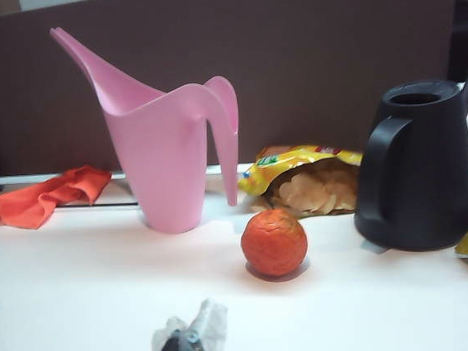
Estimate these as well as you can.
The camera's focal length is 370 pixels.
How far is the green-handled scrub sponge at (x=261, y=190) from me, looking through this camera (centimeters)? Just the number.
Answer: not in frame
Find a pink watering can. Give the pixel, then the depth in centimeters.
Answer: (x=167, y=152), 48 centimetres
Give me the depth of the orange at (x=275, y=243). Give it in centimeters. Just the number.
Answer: 40
